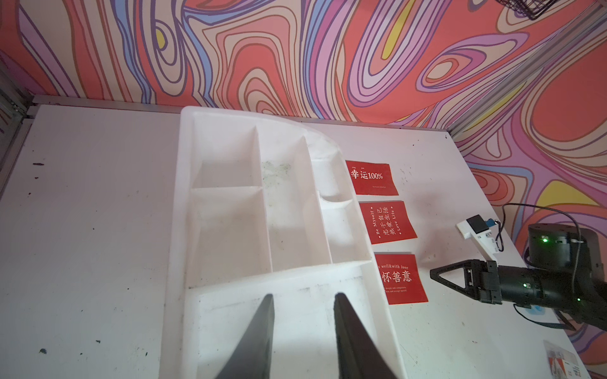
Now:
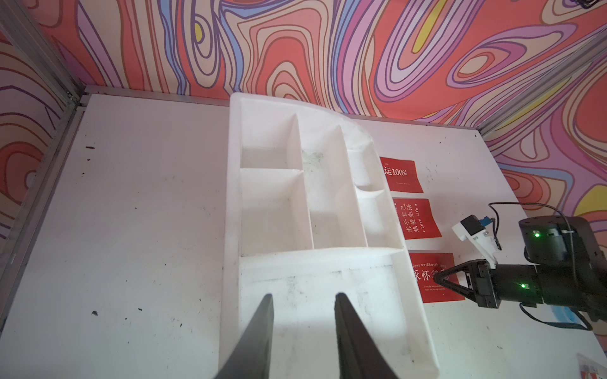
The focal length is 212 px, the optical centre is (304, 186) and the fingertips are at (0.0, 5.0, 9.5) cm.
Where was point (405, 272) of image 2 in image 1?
[374, 283]
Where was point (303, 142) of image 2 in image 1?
[264, 155]
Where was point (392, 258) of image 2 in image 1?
[362, 269]
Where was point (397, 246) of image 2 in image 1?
[365, 258]
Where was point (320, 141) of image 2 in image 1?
[286, 153]
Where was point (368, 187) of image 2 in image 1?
[337, 197]
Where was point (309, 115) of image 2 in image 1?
[270, 127]
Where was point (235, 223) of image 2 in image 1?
[181, 253]
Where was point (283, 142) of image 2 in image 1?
[246, 155]
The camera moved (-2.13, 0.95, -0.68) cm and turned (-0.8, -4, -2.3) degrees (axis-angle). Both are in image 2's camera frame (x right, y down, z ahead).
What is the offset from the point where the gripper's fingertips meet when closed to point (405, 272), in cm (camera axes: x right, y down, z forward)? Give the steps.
In image 1: (374, 283)
Lens distortion: small
With the camera's turn undone = (374, 283) rotated by (0.8, 4, 2.3) degrees = (386, 285)
Shift in x = 386 - 405 = -19 px
Pixels from centre = 386 - 304 = 82 px
Depth = (focal length · move right - pixels from centre · move ahead) / shift = (212 · (-2.13) - 82 · (-0.68)) / (-19) = (-451.56 - (-55.76)) / (-19) = -395.8 / (-19) = 20.8 cm
Right of the camera ≈ 9.9 cm
Down from the camera ≈ 7.9 cm
Offset = (right, down, depth) - fingertips = (9.9, 7.9, 20.8) - (0.0, 5.0, 9.5) = (9.9, 2.9, 11.3) cm
Between the fingers? no
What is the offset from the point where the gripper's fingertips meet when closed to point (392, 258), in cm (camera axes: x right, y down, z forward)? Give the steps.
In image 1: (362, 269)
Lens distortion: small
With the camera's turn undone = (362, 269) rotated by (0.8, 4, 2.3) degrees = (374, 270)
Shift in x = 374 - 392 = -18 px
Pixels from centre = 374 - 304 = 70 px
Depth = (focal length · move right - pixels from centre · move ahead) / shift = (212 · (-2.13) - 70 · (-0.68)) / (-18) = (-451.56 - (-47.6)) / (-18) = -403.96 / (-18) = 22.4 cm
Right of the camera ≈ 9.3 cm
Down from the camera ≈ 7.1 cm
Offset = (right, down, depth) - fingertips = (9.3, 7.1, 22.4) - (0.0, 5.0, 9.5) = (9.3, 2.1, 12.9) cm
Between the fingers? no
